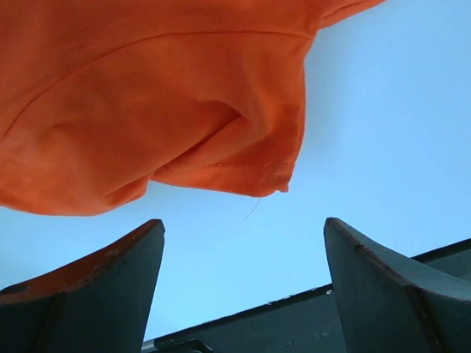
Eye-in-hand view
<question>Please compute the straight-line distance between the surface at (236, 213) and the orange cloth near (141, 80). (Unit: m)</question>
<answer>That's roughly 0.104m.</answer>
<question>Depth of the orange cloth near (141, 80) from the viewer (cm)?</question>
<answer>I'd say 15.1cm.</answer>
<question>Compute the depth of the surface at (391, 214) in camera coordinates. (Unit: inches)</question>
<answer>That's 8.7in.</answer>
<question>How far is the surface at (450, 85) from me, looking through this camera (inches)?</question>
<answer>The camera is 6.6in from the surface at (450, 85).</answer>
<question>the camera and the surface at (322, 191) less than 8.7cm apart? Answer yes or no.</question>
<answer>no</answer>
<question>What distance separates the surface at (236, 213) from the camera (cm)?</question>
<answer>Its depth is about 21.9cm.</answer>
